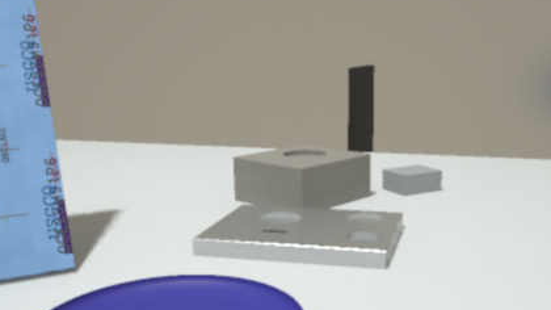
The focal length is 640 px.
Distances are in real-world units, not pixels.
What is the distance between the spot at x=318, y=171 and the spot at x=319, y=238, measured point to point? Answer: 12.4cm
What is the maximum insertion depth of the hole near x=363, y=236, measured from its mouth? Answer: 0.6cm
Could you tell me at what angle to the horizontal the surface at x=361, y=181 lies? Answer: 90°
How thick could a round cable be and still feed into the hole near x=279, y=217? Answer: 3.6cm
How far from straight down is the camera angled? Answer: 80°
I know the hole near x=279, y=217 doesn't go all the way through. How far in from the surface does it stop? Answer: 0.5cm
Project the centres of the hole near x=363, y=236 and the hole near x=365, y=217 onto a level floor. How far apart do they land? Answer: 4.9cm
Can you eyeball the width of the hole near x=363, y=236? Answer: 2.4cm
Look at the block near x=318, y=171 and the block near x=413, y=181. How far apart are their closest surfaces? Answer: 2.8cm
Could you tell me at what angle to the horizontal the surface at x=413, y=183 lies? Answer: 90°
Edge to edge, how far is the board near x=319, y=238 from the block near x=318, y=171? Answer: 1.8cm
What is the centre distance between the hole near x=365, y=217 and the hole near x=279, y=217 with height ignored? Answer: 6.7cm
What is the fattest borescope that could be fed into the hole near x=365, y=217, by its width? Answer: 2.9cm
